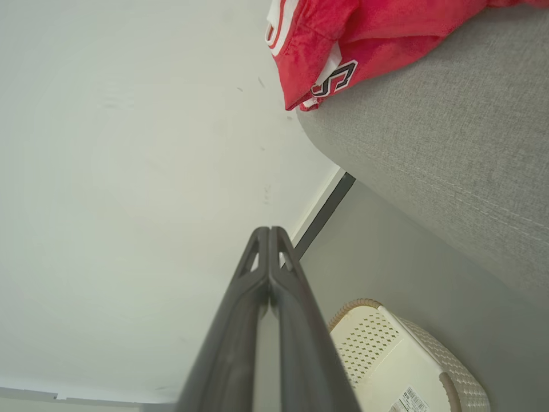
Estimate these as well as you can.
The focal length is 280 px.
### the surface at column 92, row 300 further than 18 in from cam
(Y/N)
Y

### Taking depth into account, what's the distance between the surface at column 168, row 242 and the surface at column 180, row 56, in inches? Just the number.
16.7

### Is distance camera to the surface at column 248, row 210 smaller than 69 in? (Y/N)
Y

